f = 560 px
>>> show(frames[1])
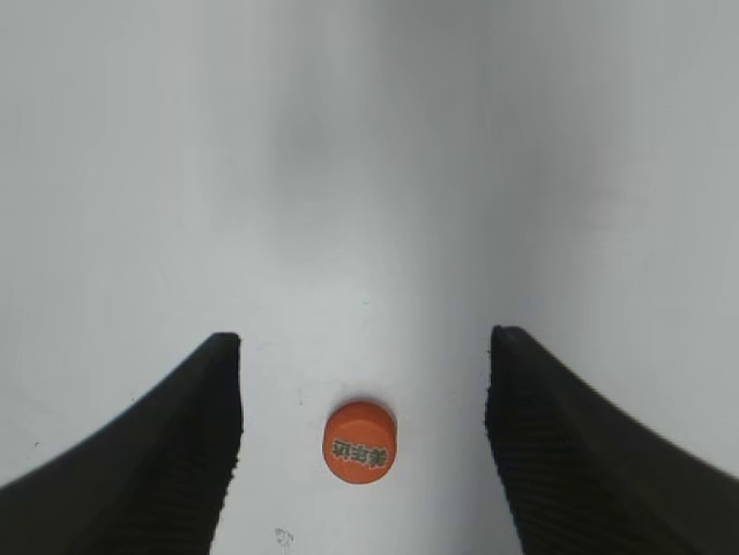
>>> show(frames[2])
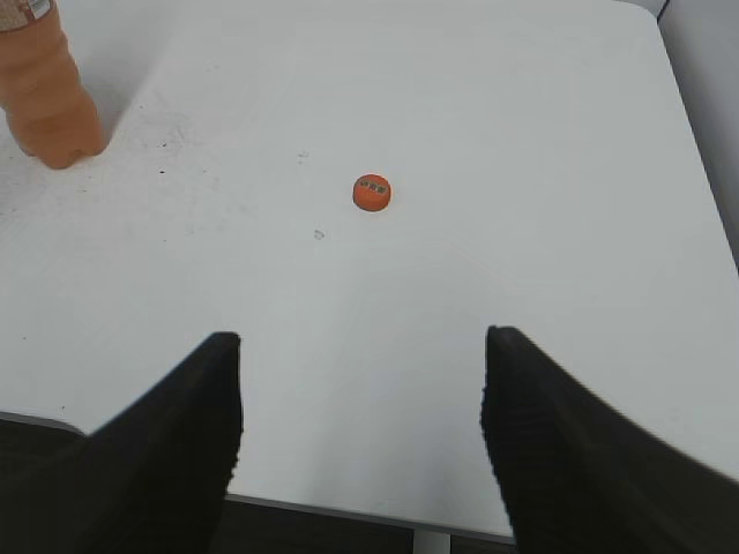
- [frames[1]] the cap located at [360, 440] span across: 2.8 cm.
